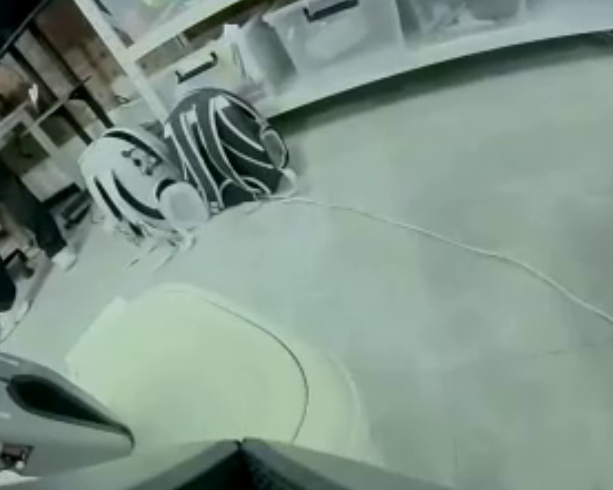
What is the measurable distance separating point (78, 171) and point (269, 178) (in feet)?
6.147

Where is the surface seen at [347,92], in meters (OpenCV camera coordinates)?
(0.196, -0.682, 1.473)

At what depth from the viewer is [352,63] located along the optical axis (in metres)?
1.138

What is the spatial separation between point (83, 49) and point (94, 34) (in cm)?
13.1

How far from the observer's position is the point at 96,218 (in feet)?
5.446

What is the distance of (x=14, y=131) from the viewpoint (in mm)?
1670

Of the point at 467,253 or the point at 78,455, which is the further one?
the point at 467,253

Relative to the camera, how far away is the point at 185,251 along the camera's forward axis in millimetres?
1085

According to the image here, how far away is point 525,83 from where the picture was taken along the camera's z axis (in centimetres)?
105.1

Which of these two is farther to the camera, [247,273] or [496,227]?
[247,273]

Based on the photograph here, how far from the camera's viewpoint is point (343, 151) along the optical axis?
1.139 metres

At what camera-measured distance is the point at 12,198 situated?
3.824 feet

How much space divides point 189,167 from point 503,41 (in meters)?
1.126

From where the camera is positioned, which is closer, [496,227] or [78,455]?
[78,455]

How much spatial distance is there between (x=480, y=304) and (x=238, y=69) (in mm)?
1014

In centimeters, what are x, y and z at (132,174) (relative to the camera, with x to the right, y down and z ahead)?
(-57.9, -25.3, 103.2)

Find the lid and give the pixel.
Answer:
[194,358]

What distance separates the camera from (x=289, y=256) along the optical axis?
88.2 cm
